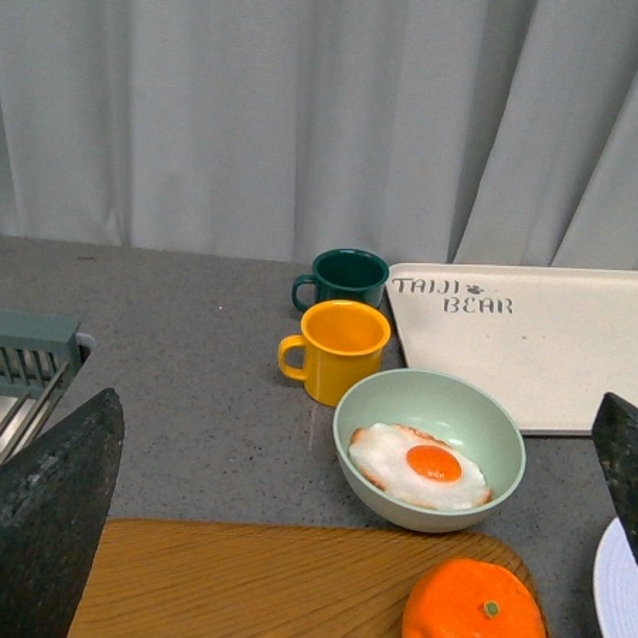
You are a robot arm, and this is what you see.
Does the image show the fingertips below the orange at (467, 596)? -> No.
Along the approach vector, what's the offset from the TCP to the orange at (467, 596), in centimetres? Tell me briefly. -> 9.6 centimeters from the fingertips.
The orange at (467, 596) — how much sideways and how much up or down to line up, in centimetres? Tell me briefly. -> Just 7.5 centimeters right and 20.6 centimeters down.
